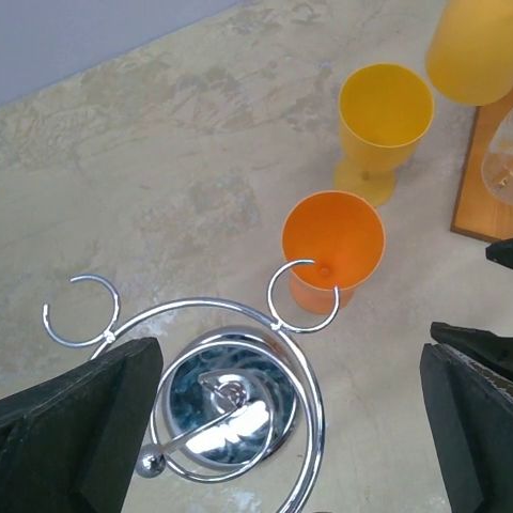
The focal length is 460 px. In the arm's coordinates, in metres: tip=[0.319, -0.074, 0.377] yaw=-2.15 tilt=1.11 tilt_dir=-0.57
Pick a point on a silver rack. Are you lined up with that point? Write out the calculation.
Silver rack: at (239, 389)
Spot straight below the gripper: (300, 370)
Error right in the image: about -0.062 m
Error up in the image: about -0.020 m
Image right, in the arm's axes = (cos(yaw), sin(yaw)) = (cos(-2.15), sin(-2.15)) = (-0.547, -0.837)
Image up, in the arm's axes = (-sin(yaw), cos(yaw)) = (0.837, -0.547)
Move = error right * image right + error up * image up = -0.062 * (-0.547, -0.837) + (-0.020) * (0.837, -0.547) = (0.017, 0.063) m
Goal = tip + move = (0.319, -0.074) + (0.017, 0.063) = (0.336, -0.011) m
Distance to move = sqrt(0.017^2 + 0.063^2) = 0.065 m
Lined up (within 0.02 m)? 0.065 >= 0.02, so no
